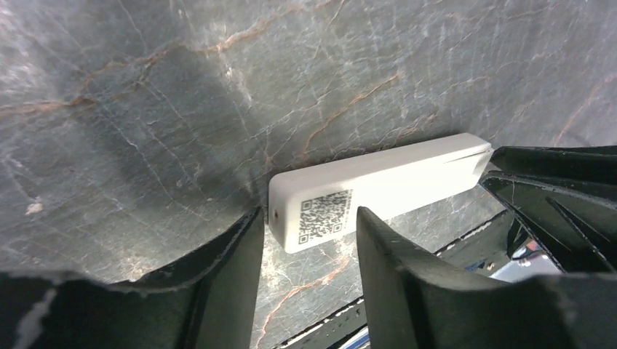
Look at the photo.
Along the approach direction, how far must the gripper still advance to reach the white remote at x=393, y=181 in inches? 0.8 inches
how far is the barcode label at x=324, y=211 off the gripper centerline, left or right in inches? 0.3 inches to the right
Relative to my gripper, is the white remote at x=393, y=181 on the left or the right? Right
